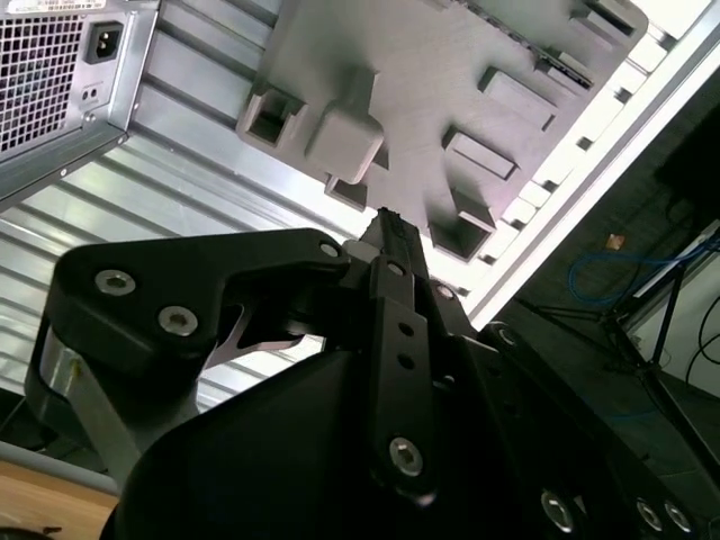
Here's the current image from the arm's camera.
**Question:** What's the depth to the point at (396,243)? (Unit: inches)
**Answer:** 5.8in

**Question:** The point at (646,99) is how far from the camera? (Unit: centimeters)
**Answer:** 31.8cm

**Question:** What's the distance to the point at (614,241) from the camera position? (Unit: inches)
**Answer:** 51.0in

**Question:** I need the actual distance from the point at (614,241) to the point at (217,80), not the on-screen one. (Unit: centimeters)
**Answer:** 129.5cm

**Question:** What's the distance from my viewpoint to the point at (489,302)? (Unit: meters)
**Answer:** 0.418m

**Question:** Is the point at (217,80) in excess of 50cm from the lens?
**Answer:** no

